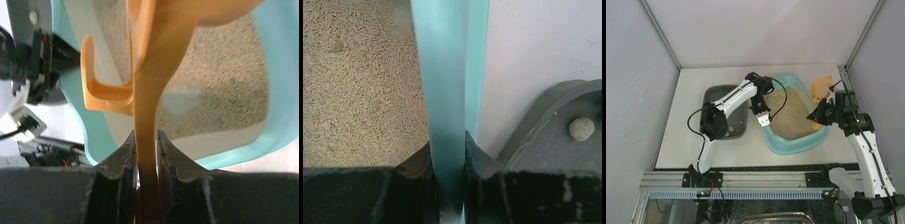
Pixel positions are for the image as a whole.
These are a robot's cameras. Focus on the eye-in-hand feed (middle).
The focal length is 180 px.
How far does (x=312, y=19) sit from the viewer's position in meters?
0.19

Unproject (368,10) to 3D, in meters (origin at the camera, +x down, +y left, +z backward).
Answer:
(-0.106, 0.090, -0.188)

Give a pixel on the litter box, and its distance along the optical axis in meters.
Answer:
(443, 70), 0.052 meters

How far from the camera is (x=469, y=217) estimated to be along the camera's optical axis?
7.5cm

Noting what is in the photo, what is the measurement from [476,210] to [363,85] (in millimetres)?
206

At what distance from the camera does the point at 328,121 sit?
0.729 feet

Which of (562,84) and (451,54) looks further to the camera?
(562,84)

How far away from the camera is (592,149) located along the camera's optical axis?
0.26 metres

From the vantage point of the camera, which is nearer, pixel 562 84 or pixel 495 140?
pixel 562 84

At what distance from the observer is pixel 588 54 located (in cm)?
20.5

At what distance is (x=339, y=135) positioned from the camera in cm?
23.0

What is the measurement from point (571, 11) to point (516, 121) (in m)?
0.14

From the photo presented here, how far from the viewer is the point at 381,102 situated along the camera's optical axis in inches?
8.78

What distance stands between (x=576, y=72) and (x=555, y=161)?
138 mm

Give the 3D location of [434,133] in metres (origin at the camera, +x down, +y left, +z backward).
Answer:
(0.007, 0.007, -0.063)

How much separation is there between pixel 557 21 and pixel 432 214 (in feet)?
0.71

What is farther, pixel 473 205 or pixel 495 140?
pixel 495 140

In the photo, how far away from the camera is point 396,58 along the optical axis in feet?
0.68
